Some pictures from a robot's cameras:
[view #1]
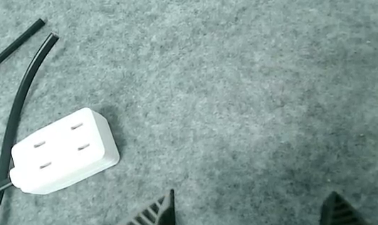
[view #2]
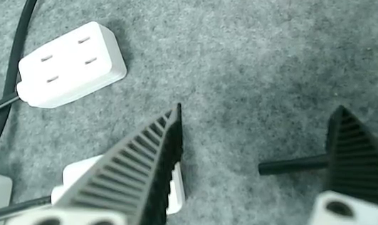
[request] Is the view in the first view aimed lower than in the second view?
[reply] no
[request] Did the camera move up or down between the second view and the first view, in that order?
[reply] up
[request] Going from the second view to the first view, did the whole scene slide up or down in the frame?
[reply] down
